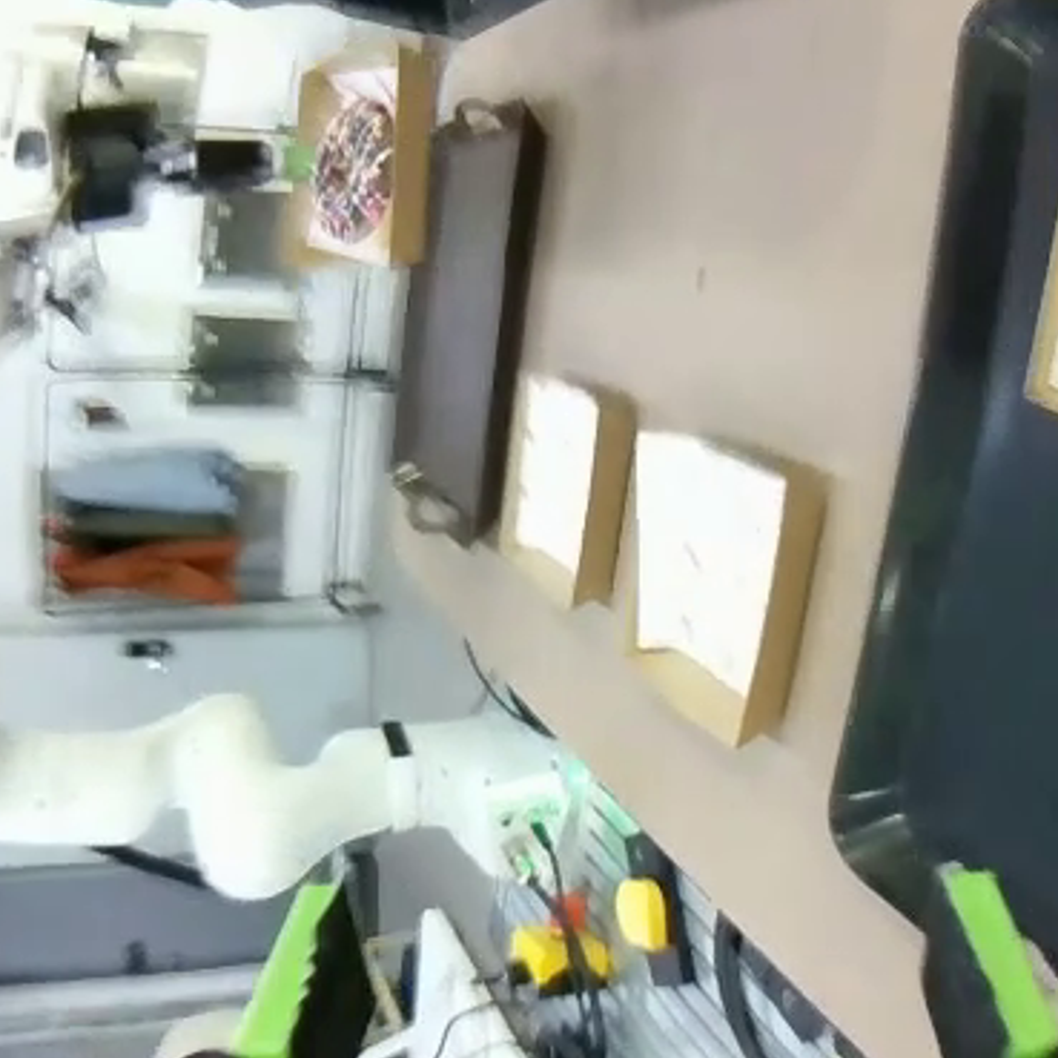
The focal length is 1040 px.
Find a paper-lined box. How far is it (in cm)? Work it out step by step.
Location: (572, 431)
Edge pixels: (552, 599), (579, 386)
Apparent size = sqrt((579 - 552)^2 + (599 - 386)^2) = 215 px
Actual size: about 15.2 cm
Distance from the camera = focal length * actual size / apparent size = 1040 * 15.2 / 215 = 73.5 cm
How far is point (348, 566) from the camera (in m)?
4.258
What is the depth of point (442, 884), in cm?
322.9
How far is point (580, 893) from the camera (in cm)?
105.1
